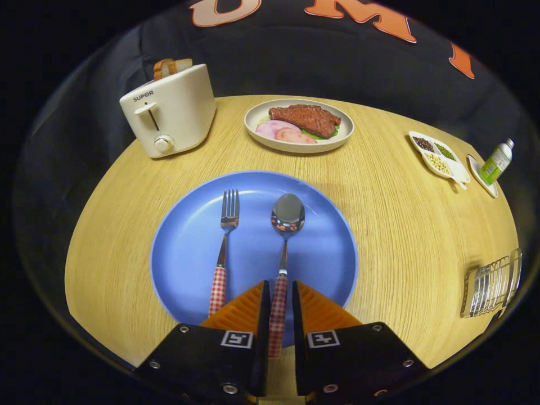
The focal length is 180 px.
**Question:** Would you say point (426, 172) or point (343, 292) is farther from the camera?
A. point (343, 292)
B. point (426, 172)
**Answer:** B.

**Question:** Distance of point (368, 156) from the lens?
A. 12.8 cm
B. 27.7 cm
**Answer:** B.

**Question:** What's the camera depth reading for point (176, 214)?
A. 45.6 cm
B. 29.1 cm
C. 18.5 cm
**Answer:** C.

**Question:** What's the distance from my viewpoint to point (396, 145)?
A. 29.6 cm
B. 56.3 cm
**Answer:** A.

